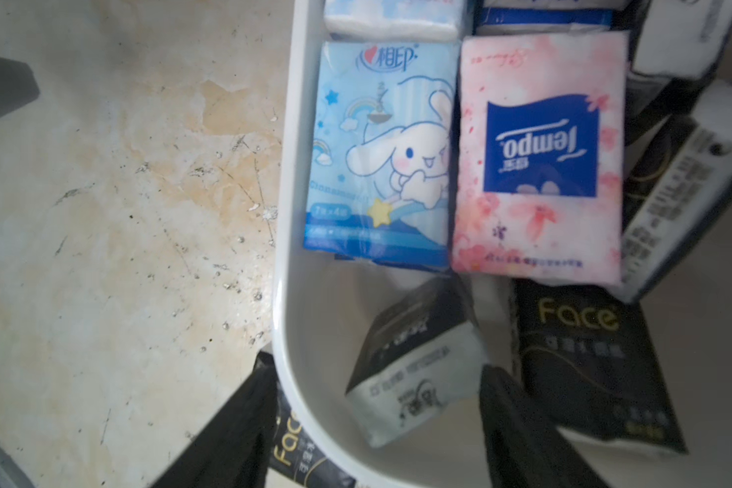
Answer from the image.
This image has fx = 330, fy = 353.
Question: If y grows downward from the top of the photo, does the black tissue packet located at (x=588, y=358) have a bigger y than the pink-and-white packet located at (x=542, y=85)?
Answer: Yes.

Question: Scanning this photo from bottom to top, which do you reach first, the black tissue packet located at (x=588, y=358) or the pink-and-white packet located at (x=542, y=85)?
Answer: The black tissue packet.

